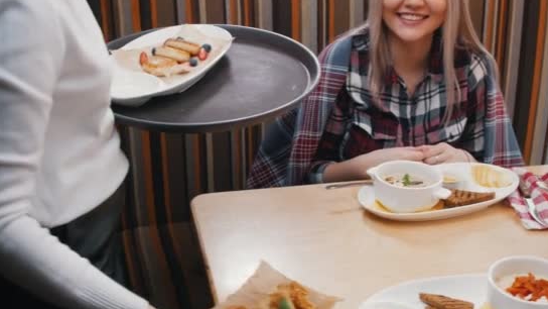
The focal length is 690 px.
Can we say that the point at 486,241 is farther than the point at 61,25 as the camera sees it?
Yes

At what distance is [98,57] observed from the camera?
0.94m

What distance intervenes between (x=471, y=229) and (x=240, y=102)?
486 millimetres

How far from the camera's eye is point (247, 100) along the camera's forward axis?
51.1 inches

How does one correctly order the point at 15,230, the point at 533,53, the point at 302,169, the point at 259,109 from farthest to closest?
1. the point at 533,53
2. the point at 302,169
3. the point at 259,109
4. the point at 15,230

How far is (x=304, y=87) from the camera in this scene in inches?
53.6

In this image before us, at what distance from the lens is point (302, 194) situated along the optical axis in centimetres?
139

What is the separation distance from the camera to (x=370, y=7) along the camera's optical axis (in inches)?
69.6

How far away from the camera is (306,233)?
4.11ft

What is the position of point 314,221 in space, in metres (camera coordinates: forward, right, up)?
(1.29, 0.08, -0.12)

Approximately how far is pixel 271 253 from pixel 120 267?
27 cm

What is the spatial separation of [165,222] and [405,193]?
1010 millimetres

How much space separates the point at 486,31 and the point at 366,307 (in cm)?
136

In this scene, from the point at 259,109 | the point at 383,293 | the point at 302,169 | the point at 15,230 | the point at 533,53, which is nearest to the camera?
the point at 15,230

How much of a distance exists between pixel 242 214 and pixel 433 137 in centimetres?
70

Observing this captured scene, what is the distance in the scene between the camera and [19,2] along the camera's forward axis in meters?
0.76

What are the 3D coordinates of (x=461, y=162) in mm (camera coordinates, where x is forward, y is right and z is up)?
(1578, 427, -17)

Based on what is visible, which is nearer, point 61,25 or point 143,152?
point 61,25

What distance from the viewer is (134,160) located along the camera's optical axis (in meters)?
2.01

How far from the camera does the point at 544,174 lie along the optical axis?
1478 mm

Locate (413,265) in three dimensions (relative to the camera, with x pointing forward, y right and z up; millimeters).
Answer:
(1167, 234, -185)

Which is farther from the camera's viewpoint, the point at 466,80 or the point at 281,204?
the point at 466,80

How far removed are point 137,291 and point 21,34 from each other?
4.05 feet
